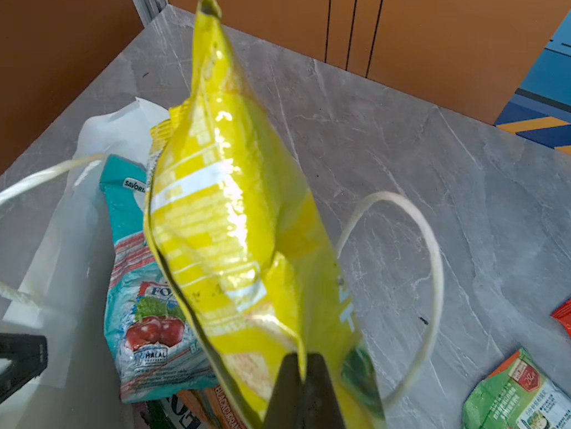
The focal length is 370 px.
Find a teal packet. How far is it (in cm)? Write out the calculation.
Position in the image: (157, 353)
Opposite edges: (108, 157), (170, 395)
Span in the image = sqrt((170 - 108)**2 + (395 - 157)**2) = 246 px
Physical span ~ 15.1 cm
Depth = focal length * physical span / span in the image = 370 * 15.1 / 246 = 22.7 cm
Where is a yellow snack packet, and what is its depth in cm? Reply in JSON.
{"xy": [235, 233], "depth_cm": 8.7}
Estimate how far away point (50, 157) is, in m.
0.533
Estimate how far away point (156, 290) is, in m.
0.245
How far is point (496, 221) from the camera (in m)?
0.487
